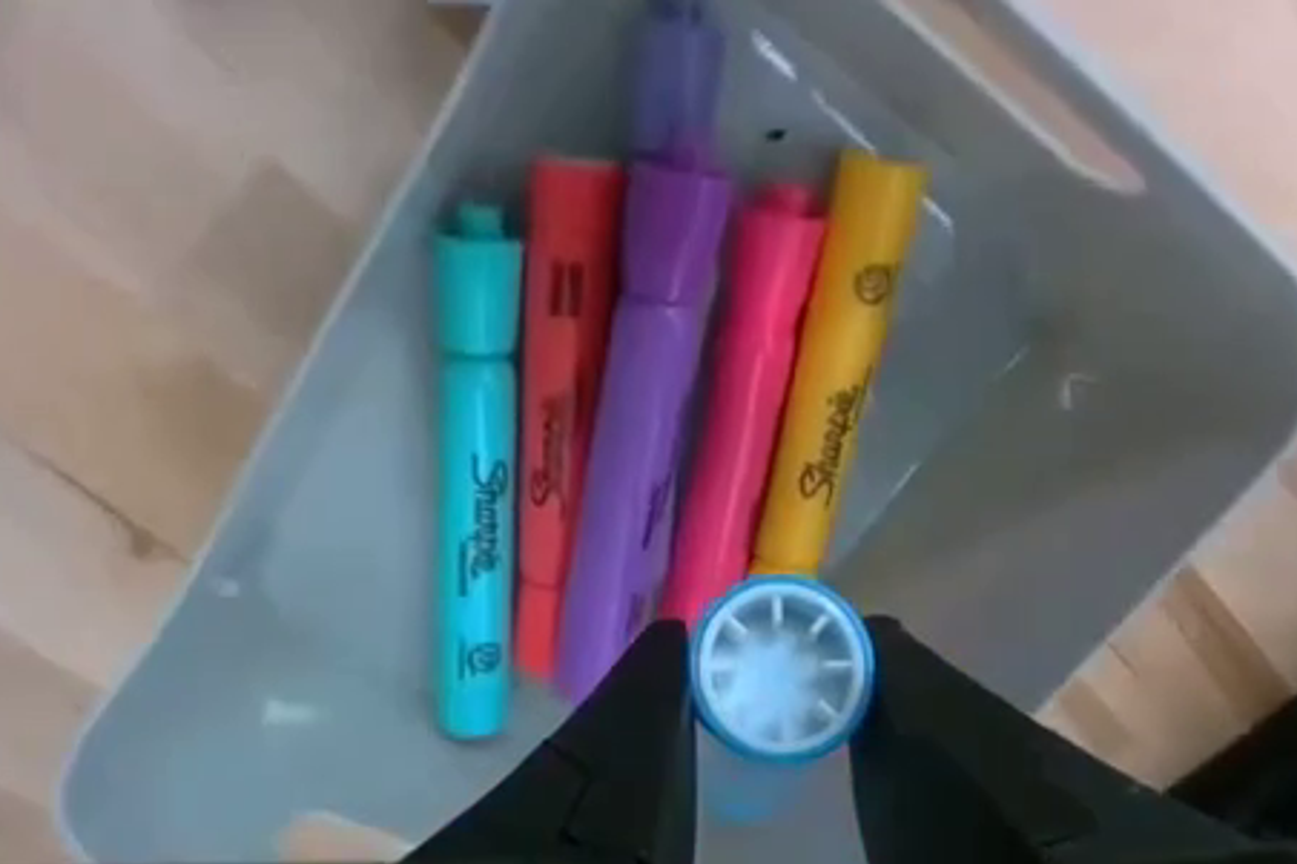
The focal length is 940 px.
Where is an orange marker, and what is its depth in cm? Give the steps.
Position in the image: (845, 302)
Edges: (795, 359), (870, 375)
Apparent size = sqrt((870 - 795)^2 + (375 - 359)^2) = 77 px
Actual size ≈ 1.6 cm
Depth = focal length * actual size / apparent size = 940 * 1.6 / 77 = 19.5 cm
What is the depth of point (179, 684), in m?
0.172
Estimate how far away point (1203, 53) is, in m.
0.199
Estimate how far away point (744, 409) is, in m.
0.200
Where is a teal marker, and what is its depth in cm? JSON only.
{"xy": [474, 518], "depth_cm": 20.6}
